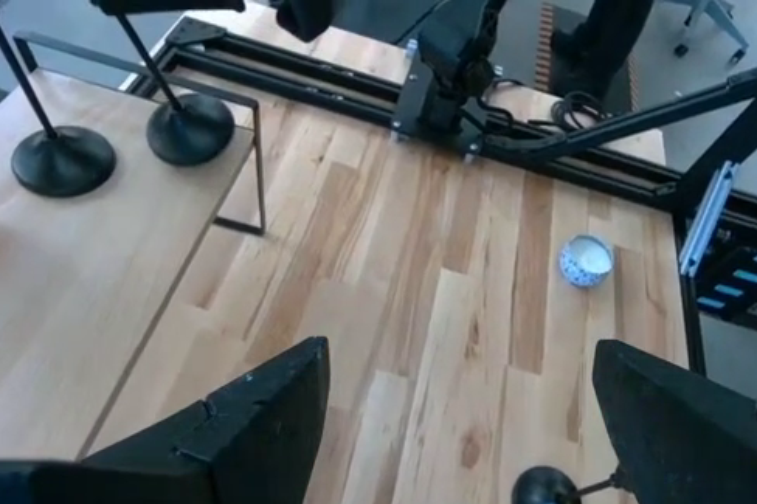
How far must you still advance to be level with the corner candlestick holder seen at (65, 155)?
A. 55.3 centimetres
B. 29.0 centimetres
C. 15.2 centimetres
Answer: B
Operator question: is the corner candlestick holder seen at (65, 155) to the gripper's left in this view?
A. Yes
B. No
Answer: A
